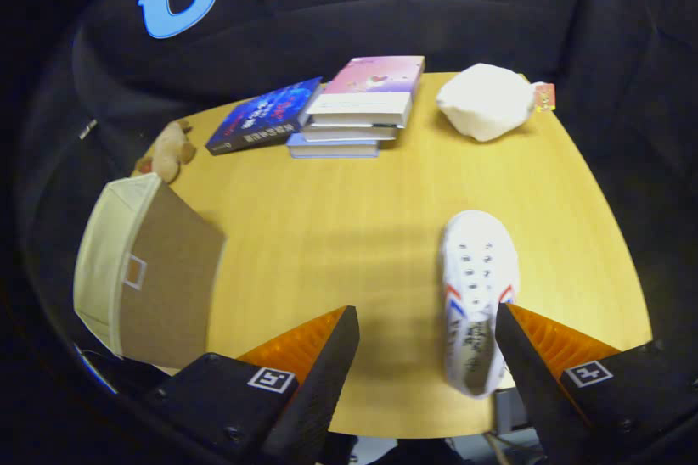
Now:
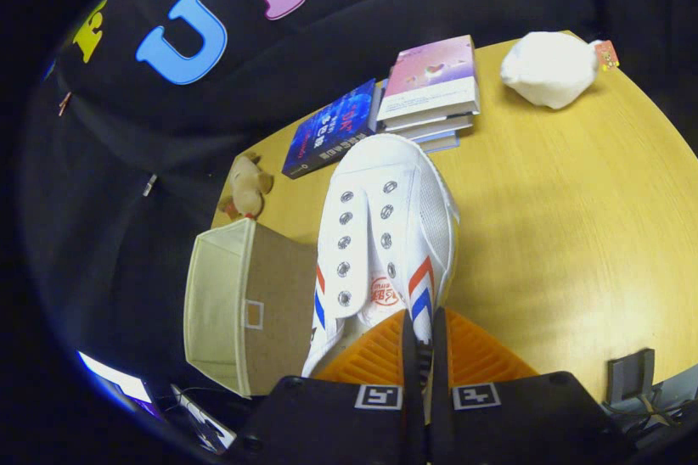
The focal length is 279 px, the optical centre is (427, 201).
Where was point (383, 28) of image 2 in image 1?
[349, 31]
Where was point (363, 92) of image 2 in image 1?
[305, 87]
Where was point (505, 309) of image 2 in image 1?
[379, 323]
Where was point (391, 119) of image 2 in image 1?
[321, 115]
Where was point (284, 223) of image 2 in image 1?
[193, 196]
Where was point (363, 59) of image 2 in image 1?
[319, 57]
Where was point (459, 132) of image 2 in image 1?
[381, 144]
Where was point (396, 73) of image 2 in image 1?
[341, 76]
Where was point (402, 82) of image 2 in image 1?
[343, 85]
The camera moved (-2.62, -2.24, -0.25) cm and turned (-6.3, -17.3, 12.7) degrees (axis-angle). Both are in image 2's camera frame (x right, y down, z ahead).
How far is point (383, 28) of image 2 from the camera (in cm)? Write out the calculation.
In image 1: (349, 31)
Lens distortion: too large to triangulate
Depth ≈ 58.7 cm
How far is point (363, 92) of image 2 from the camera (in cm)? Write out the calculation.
In image 1: (305, 87)
Lens distortion: too large to triangulate
Depth ≈ 54.0 cm
